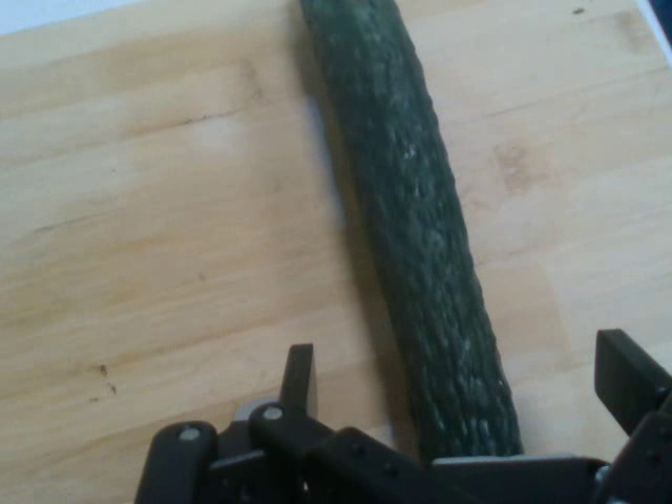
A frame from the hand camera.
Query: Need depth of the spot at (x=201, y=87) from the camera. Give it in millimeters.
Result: 279 millimeters
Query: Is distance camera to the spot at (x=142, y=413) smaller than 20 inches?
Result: yes
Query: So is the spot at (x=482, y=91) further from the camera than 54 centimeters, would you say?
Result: no
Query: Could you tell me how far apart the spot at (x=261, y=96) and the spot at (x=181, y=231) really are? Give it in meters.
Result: 0.070 meters
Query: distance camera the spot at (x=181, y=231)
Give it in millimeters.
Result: 257 millimeters
